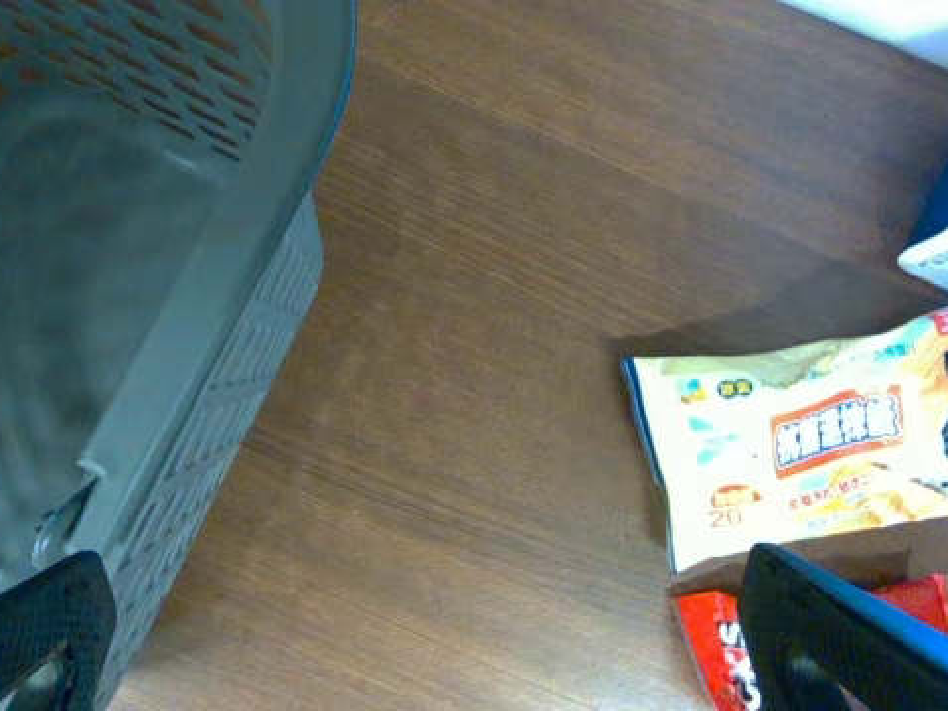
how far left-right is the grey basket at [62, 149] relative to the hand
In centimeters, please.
left by 23.4 centimeters

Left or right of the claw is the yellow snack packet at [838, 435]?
right

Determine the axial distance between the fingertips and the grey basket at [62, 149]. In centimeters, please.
around 34.8 centimeters

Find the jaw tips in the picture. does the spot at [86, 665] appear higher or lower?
lower

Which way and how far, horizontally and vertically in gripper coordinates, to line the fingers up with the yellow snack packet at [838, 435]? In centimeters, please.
right by 24.6 centimeters; down by 14.0 centimeters

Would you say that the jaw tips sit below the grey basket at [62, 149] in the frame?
yes

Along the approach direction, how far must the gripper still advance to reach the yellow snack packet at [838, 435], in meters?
around 0.255 meters

